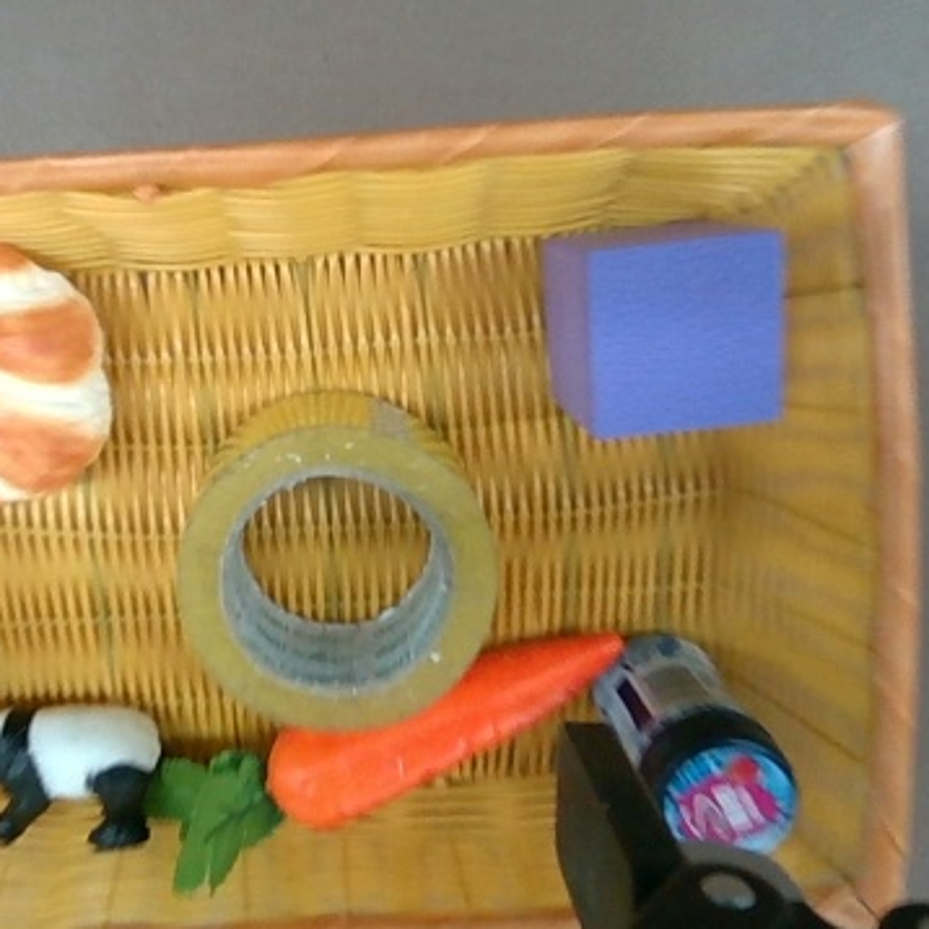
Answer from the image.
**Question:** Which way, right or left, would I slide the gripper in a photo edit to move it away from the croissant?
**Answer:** Right

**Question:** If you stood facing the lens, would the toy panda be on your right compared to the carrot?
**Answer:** Yes

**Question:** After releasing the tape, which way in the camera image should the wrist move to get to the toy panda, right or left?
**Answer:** Left

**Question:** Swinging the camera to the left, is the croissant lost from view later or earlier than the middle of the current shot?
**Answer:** Later

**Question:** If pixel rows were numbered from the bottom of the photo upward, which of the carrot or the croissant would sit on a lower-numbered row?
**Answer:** The carrot

